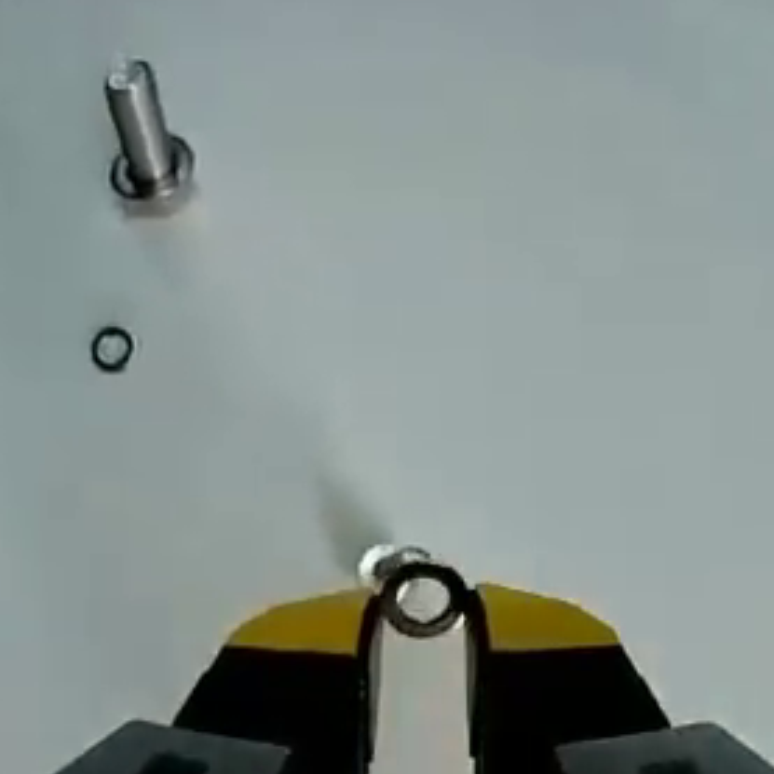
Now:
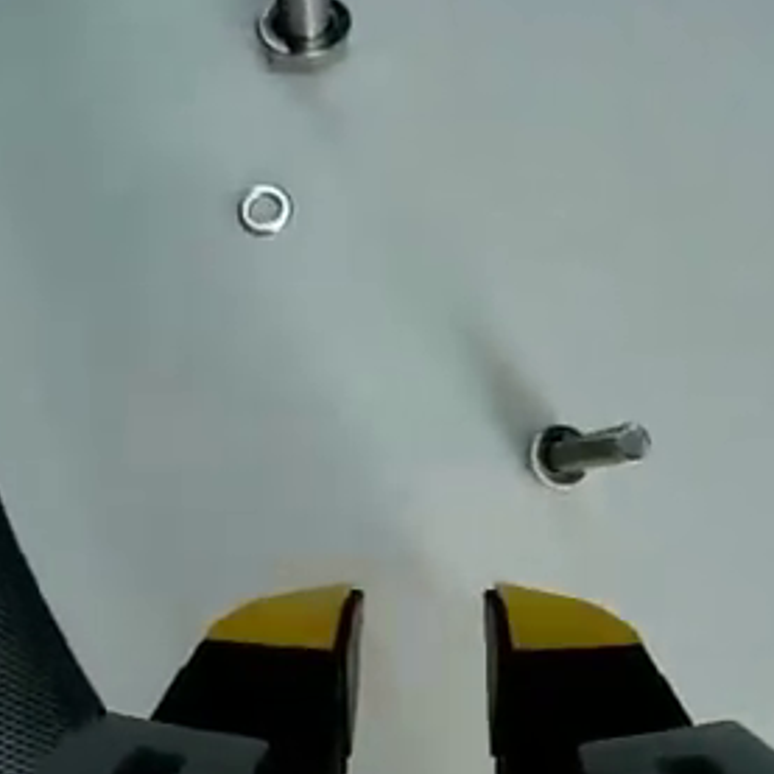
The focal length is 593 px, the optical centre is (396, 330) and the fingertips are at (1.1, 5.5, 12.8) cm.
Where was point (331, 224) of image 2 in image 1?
[175, 360]
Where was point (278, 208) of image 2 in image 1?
[127, 347]
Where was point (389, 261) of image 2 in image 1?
[226, 394]
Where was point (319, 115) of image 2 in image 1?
[167, 254]
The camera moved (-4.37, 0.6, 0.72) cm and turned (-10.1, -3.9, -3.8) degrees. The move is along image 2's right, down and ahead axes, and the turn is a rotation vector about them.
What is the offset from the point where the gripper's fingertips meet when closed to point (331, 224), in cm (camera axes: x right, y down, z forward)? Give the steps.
In image 1: (175, 360)
Lens distortion: too large to triangulate
Estimated depth ~ 19.9 cm
Right of the camera = (x - centre x) * depth / focal length = (331 - 396) * 19.9 / 593 = -2.2 cm
Down from the camera = (y - centre y) * depth / focal length = (224 - 330) * 19.9 / 593 = -3.6 cm
Offset = (right, down, depth) - fingertips = (-2.2, -3.6, 19.9) - (1.1, 5.5, 12.8) = (-3.3, -9.1, 7.1) cm
Between the fingers? no
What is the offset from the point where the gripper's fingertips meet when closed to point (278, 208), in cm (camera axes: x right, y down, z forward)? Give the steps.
In image 1: (127, 347)
Lens distortion: too large to triangulate
Estimated depth ~ 19.9 cm
Right of the camera ~ -4.1 cm
Down from the camera ~ -4.2 cm
Offset = (right, down, depth) - fingertips = (-4.1, -4.2, 19.9) - (1.1, 5.5, 12.8) = (-5.2, -9.7, 7.1) cm
Between the fingers? no
